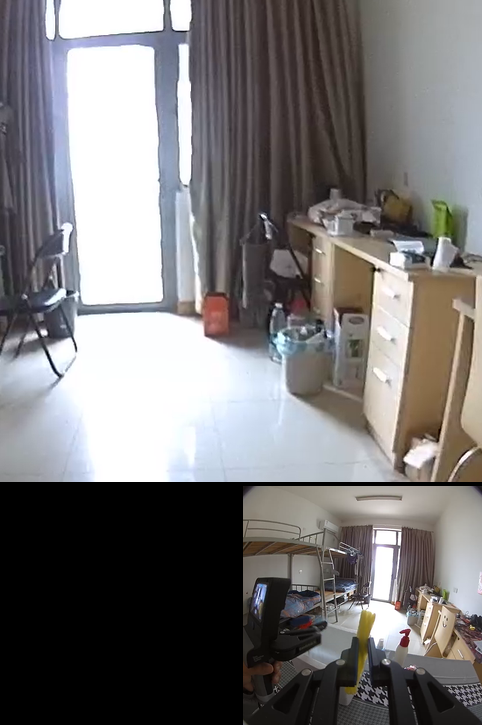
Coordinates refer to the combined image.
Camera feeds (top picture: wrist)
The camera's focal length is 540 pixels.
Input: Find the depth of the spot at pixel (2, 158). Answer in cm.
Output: 331.7 centimeters
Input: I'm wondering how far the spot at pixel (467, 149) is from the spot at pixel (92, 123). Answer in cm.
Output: 247.2 centimeters
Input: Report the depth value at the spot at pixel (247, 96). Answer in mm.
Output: 3644 millimeters
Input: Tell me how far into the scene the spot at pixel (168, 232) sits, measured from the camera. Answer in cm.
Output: 385.6 centimeters
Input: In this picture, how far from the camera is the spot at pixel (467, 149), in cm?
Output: 241.1 centimeters
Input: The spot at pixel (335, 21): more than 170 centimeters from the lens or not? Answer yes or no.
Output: yes
